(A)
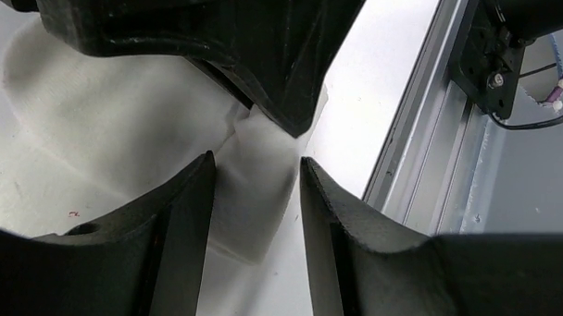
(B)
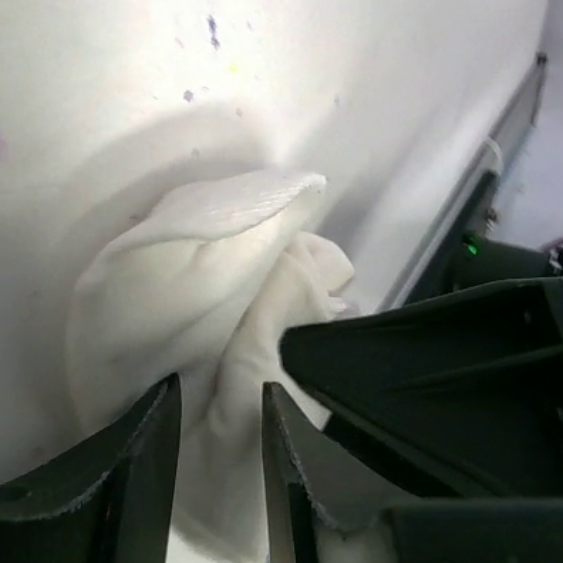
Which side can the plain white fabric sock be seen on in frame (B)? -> left
